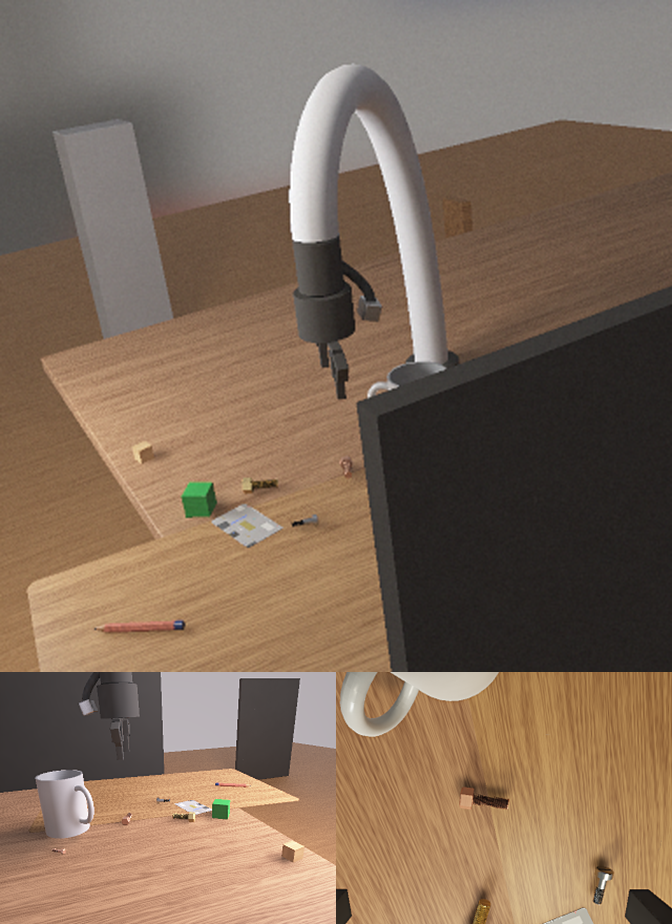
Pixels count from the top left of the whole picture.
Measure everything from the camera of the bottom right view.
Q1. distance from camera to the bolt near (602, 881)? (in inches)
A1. 9.3 in from the camera.

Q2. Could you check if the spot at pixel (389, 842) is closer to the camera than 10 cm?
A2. no

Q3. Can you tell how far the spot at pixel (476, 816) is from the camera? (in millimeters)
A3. It's 229 mm away.

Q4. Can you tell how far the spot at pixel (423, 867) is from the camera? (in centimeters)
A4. It's 23.7 cm away.

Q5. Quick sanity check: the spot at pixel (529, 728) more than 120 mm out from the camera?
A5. yes

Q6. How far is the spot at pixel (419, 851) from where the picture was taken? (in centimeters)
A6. About 23.3 cm from the camera.

